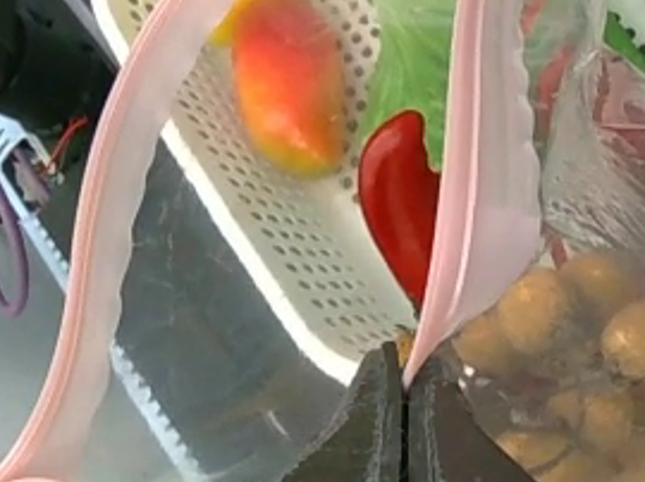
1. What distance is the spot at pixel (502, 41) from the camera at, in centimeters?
15.9
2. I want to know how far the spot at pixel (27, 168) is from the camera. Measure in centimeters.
65.3
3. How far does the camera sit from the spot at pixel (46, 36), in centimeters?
58.7
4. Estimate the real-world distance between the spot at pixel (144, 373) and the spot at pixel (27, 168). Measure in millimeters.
183
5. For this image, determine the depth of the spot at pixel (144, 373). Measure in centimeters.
56.0
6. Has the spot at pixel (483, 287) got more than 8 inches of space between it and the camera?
no
